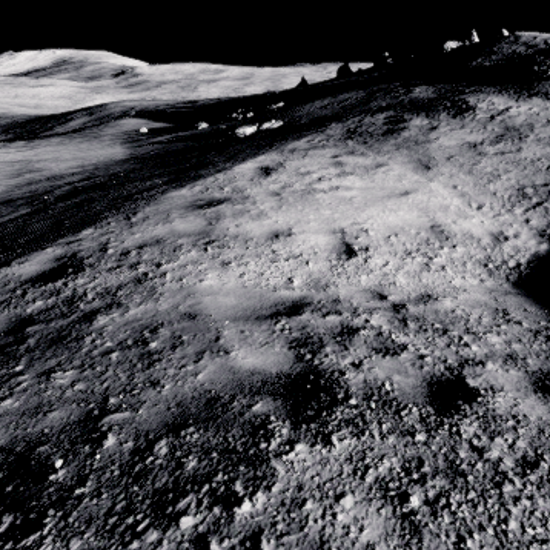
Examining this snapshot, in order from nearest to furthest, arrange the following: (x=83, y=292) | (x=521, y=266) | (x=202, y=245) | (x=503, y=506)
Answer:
(x=503, y=506), (x=83, y=292), (x=202, y=245), (x=521, y=266)

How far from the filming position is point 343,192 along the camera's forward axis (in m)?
10.1

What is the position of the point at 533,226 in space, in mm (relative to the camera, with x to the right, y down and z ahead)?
(4859, -977, 9557)

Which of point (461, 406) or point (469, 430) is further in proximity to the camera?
point (461, 406)

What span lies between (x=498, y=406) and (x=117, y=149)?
794 inches

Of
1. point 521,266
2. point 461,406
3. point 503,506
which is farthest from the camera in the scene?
point 521,266

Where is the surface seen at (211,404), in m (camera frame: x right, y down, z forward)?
(-0.46, 0.88, 3.59)

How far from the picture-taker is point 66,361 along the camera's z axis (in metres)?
4.27

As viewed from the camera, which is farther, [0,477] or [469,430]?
[469,430]

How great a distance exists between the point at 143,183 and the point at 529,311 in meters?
8.35

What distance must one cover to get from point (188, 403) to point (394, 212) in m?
6.50

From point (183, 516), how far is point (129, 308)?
3028 millimetres

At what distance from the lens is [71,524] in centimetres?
265

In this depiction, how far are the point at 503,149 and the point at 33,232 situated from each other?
39.4 ft

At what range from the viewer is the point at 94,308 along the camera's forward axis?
542 centimetres

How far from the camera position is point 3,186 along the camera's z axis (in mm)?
13511

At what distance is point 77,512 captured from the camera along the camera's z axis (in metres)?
2.72

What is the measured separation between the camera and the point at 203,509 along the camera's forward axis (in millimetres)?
2721

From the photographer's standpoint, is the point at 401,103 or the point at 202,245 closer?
the point at 202,245

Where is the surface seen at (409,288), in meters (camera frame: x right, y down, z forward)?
(1.78, 0.13, 6.78)

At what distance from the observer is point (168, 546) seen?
2.52 metres

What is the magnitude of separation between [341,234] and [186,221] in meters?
2.52

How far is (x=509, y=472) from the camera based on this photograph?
10.5 feet
